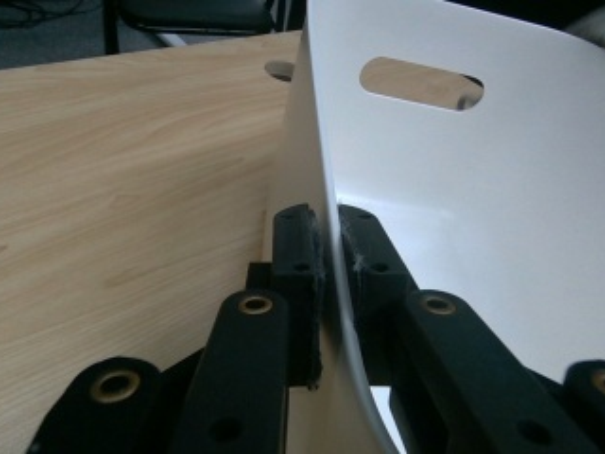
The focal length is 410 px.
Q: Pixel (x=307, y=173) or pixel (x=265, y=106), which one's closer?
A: Pixel (x=307, y=173)
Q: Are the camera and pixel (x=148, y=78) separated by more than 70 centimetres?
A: No
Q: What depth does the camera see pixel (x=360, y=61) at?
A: 25.0 centimetres
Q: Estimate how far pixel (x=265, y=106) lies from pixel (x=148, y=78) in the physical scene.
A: 11.5 centimetres
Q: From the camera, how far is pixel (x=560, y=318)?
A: 25.3 centimetres
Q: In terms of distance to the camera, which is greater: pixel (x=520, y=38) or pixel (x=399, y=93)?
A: Pixel (x=399, y=93)
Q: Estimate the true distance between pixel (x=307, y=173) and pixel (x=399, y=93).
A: 38.3 centimetres
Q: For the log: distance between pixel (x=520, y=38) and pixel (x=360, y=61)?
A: 9.7 centimetres
